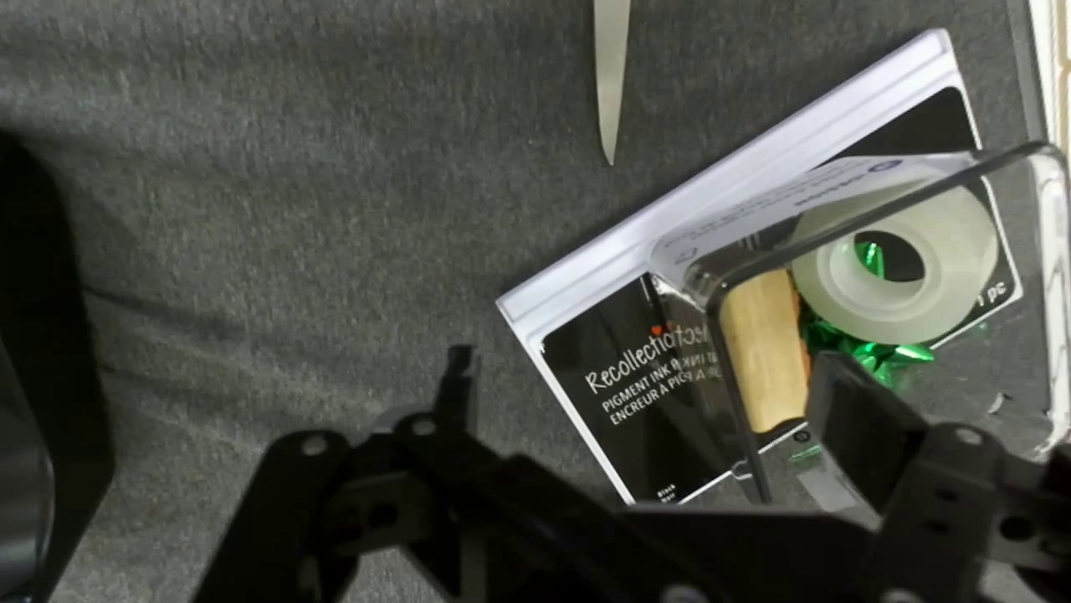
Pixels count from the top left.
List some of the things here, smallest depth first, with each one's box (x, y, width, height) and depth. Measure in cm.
1. tape roll: [791, 187, 207, 157]; 18.1 cm
2. wooden block: [720, 269, 89, 164]; 19.0 cm
3. black plastic object: [0, 136, 114, 467]; 19.9 cm
4. metal blade: [593, 0, 38, 165]; 22.7 cm
5. black ink pad package: [498, 30, 570, 472]; 25.4 cm

